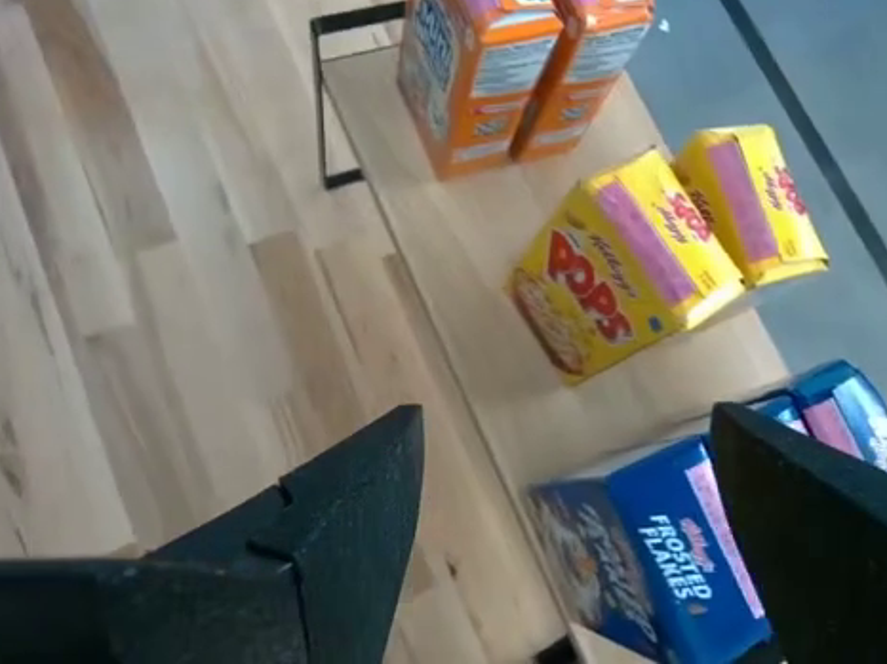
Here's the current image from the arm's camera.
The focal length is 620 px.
In terms of distance to the camera, between the orange cardboard box at <480, 33> and the blue cereal box at <650, 571> the larger belongs to the orange cardboard box.
Relative to the camera, the yellow cereal box at <625, 276> sits at a depth of 25.6cm.
The width of the yellow cereal box at <625, 276> is 7.0cm.
Measured point to point, the yellow cereal box at <625, 276> and the blue cereal box at <650, 571> are 11.4cm apart.
